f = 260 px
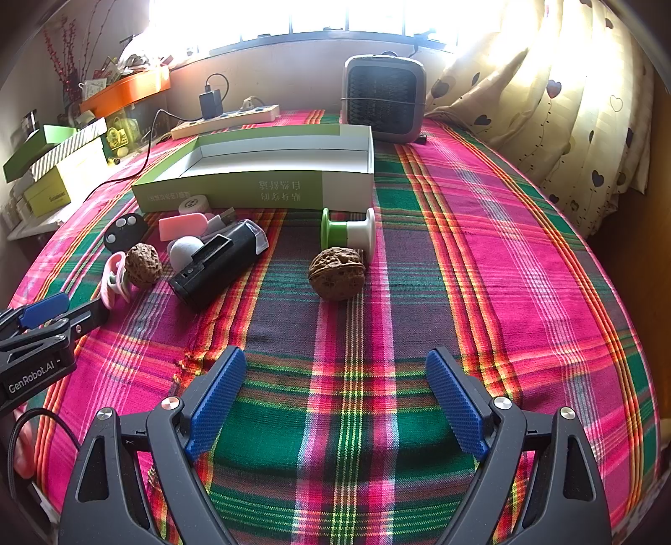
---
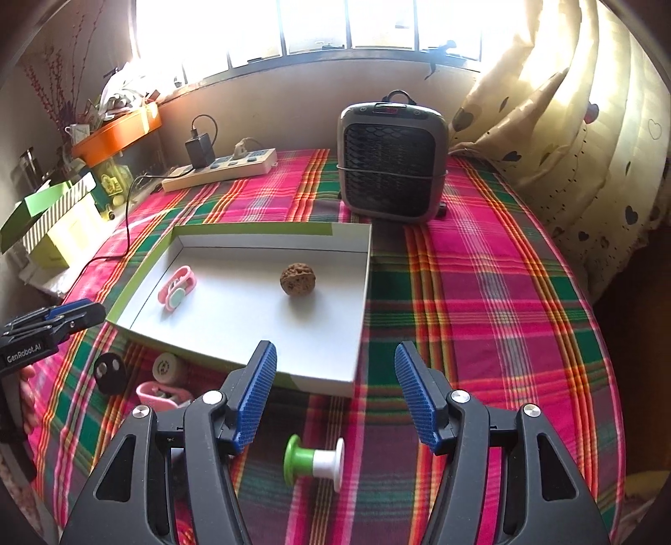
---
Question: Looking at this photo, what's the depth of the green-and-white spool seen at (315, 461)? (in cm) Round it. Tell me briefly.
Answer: Roughly 12cm.

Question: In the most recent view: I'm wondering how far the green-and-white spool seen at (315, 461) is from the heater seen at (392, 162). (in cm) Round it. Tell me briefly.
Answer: About 26cm apart.

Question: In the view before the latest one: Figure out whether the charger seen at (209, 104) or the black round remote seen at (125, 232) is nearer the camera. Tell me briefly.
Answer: Looks like the black round remote.

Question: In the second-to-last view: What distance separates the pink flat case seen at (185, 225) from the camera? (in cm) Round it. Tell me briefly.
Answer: Roughly 16cm.

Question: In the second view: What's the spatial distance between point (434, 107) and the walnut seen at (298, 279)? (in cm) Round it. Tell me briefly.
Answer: ~47cm

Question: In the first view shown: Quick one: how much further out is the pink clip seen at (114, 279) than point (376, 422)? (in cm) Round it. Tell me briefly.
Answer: 4cm.

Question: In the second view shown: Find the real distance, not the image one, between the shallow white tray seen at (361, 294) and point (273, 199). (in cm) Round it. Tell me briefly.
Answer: Close to 21cm.

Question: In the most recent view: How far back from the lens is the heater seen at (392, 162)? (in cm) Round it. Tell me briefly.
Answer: 23cm or so.

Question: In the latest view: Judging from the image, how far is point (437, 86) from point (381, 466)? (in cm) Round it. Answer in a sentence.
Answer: They're about 59cm apart.

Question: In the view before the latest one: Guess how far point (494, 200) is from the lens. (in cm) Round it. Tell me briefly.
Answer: 23cm.

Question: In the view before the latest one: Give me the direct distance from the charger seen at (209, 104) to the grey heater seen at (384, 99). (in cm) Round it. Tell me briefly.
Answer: Just about 39cm.

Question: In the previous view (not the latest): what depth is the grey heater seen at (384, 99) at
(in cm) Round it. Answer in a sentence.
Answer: The depth is 28cm.

